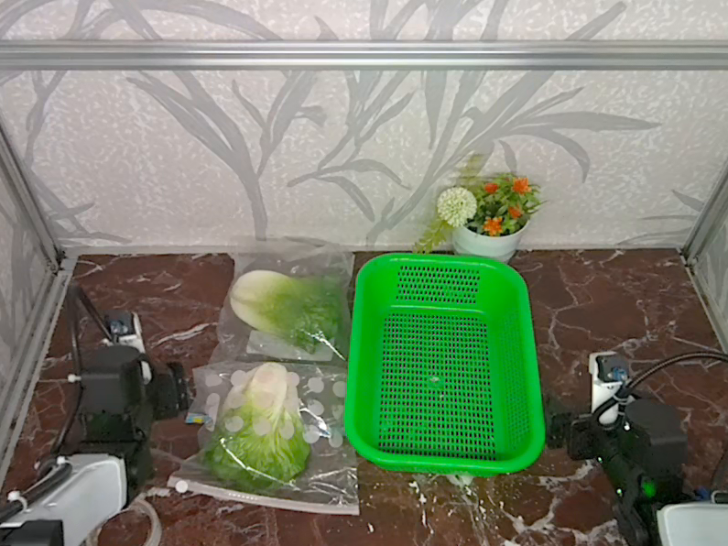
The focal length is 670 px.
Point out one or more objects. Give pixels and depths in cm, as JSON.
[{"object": "potted flower plant", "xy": [482, 218], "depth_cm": 110.5}]
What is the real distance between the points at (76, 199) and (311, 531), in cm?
70.9
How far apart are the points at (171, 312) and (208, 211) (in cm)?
19.7
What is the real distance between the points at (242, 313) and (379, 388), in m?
0.252
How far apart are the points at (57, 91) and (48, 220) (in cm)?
26.7
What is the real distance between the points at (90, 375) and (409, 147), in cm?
64.9
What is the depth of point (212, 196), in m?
1.180
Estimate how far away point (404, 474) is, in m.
0.951
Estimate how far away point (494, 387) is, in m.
1.043
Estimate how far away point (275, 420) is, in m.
0.925
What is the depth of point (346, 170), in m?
1.147
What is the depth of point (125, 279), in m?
1.198
